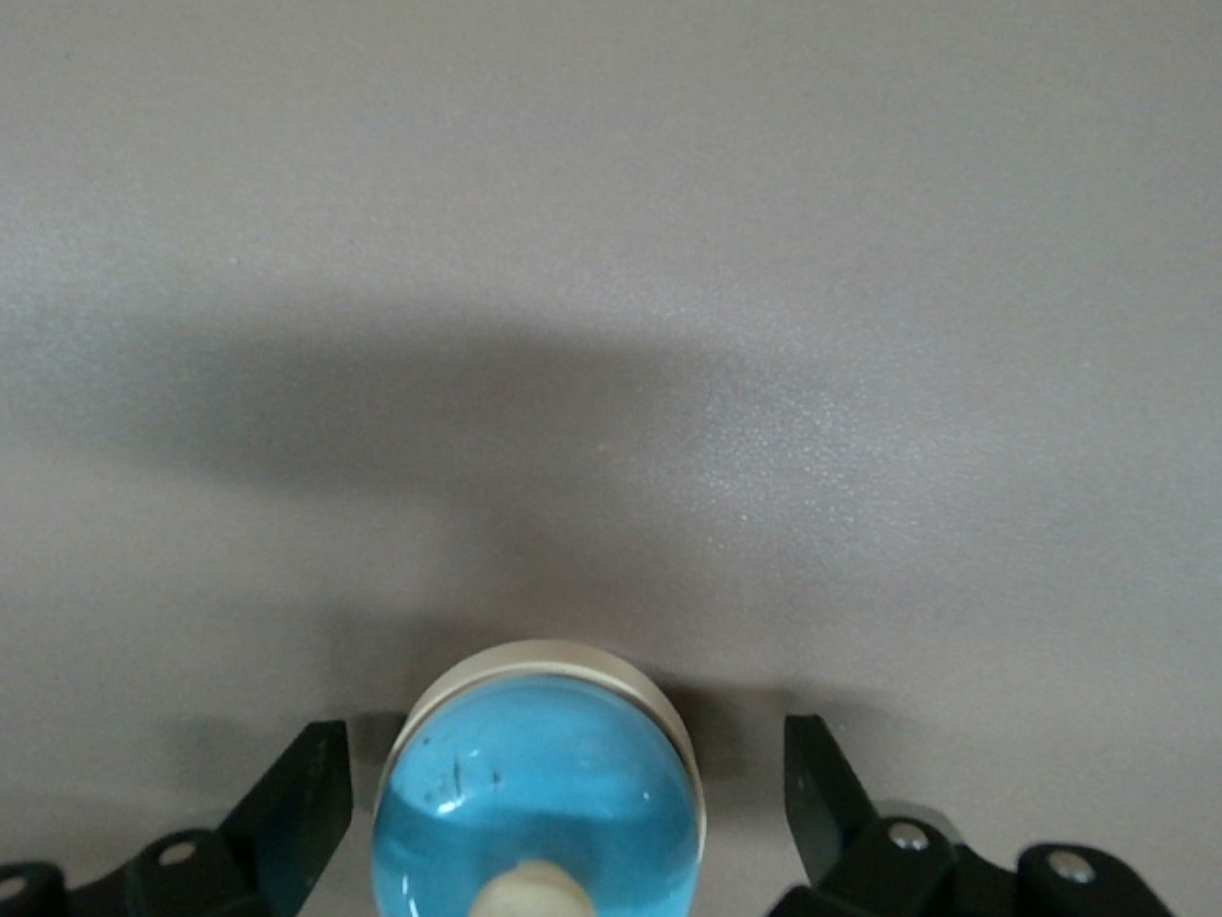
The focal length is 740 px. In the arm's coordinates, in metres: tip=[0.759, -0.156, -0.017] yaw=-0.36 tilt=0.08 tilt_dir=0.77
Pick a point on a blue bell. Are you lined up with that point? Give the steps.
Blue bell: at (537, 805)
Where the gripper would land: (567, 730)
Error right in the picture ~ -0.004 m
Error up in the picture ~ 0.007 m (measured in the arm's xy plane; from this camera angle, the point appears below the landing spot)
Picture right, in the arm's axes = (cos(yaw), sin(yaw)) = (cos(-0.36), sin(-0.36)) = (0.936, -0.352)
Picture up, in the arm's axes = (-sin(yaw), cos(yaw)) = (0.352, 0.936)
Move = error right * picture right + error up * picture up = -0.004 * (0.936, -0.352) + 0.007 * (0.352, 0.936) = (-0.001, 0.008) m
New position = tip + move = (0.759, -0.156) + (-0.001, 0.008) = (0.758, -0.148) m
Length of the move = sqrt((-0.001)**2 + 0.008**2) = 0.008 m
Lined up (within 0.02 m)? 0.008 < 0.02, so yes
